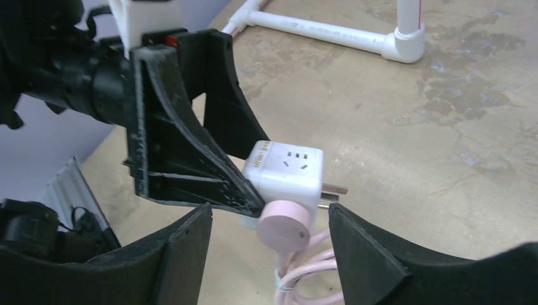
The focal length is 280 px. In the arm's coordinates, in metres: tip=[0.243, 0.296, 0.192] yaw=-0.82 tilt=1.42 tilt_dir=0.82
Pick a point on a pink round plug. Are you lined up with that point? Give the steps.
Pink round plug: at (285, 218)
Spot straight below the gripper: (297, 228)
Gap right in the picture ≈ -0.006 m
Gap up in the picture ≈ 0.005 m
Picture right, in the arm's axes = (cos(yaw), sin(yaw)) = (cos(-0.82), sin(-0.82)) = (0.682, -0.731)
Picture up, in the arm's axes = (-sin(yaw), cos(yaw)) = (0.731, 0.682)
Move = gap right · picture right + gap up · picture up = -0.006 · (0.682, -0.731) + 0.005 · (0.731, 0.682) = (0.000, 0.008) m
Target = tip + move = (0.243, 0.296) + (0.000, 0.008) = (0.243, 0.304) m
Length of the move = √(0.000² + 0.008²) = 0.008 m
Lined up (within 0.02 m)? 0.008 < 0.02, so yes
